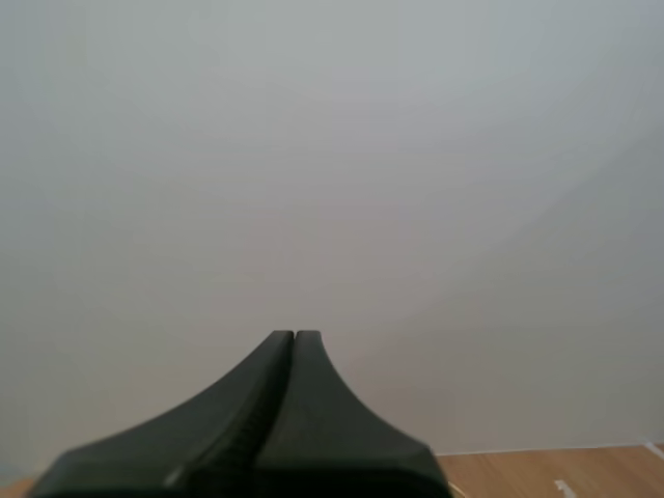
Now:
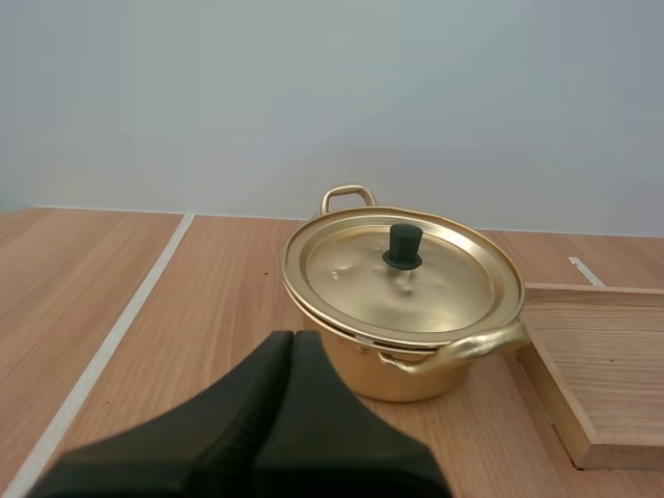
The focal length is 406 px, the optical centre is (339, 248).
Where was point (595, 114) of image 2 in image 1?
[540, 343]
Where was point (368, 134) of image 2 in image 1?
[350, 377]
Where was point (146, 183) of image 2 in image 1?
hidden
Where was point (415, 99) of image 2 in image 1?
[387, 345]
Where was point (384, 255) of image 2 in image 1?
out of view
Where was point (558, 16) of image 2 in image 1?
[489, 276]
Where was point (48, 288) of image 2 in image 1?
out of view
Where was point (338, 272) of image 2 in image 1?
out of view
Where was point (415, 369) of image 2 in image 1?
out of view
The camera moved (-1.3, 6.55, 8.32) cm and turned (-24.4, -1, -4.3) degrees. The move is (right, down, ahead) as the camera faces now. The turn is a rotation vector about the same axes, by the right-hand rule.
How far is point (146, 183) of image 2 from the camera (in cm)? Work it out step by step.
Same point in image 1: hidden, so can't triangulate
Depth by eye ≈ 46.6 cm
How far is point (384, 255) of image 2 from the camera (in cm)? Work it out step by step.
Same point in image 1: out of view, so can't triangulate
Depth by eye ≈ 28.6 cm
